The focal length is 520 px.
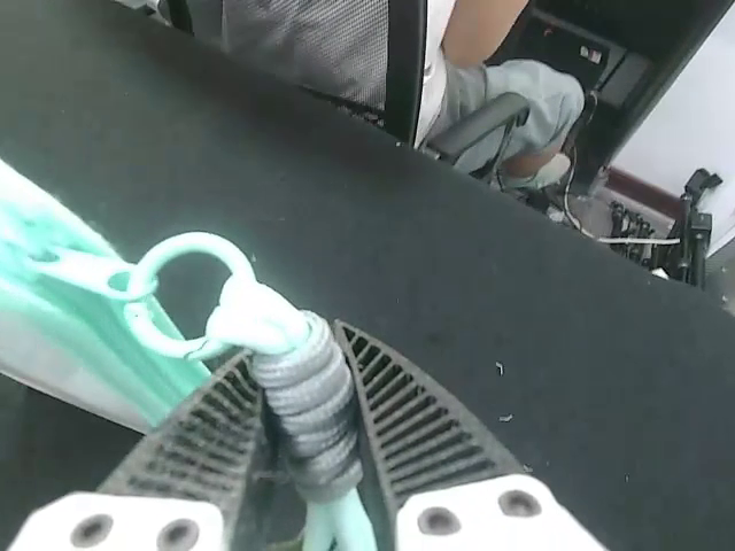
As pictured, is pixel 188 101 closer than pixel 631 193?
Yes

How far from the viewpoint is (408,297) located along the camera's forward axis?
0.38m

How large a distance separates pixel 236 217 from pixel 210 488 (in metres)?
0.33

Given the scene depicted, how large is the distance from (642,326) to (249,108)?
379mm

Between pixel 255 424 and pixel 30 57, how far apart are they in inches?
20.35

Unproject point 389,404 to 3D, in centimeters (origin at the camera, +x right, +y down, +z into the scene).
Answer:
(0.6, 2.7, 10.4)

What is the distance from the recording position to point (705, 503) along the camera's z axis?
32.0 cm

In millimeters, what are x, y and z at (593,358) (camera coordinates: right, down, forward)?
(165, 64, 371)

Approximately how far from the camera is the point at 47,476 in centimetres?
26.7

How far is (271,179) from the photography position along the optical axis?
1.409 feet

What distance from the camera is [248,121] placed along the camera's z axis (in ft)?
1.54

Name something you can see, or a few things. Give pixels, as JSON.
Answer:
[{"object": "teal zipper ring", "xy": [190, 287]}, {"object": "grey cord", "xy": [304, 402]}]

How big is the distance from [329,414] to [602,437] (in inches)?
11.29

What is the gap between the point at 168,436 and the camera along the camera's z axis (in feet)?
0.30

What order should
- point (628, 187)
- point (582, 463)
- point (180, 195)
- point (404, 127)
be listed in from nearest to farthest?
point (582, 463), point (180, 195), point (404, 127), point (628, 187)

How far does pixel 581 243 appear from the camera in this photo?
17.43 inches

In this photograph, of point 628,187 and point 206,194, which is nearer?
point 206,194

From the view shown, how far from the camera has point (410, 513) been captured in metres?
0.08
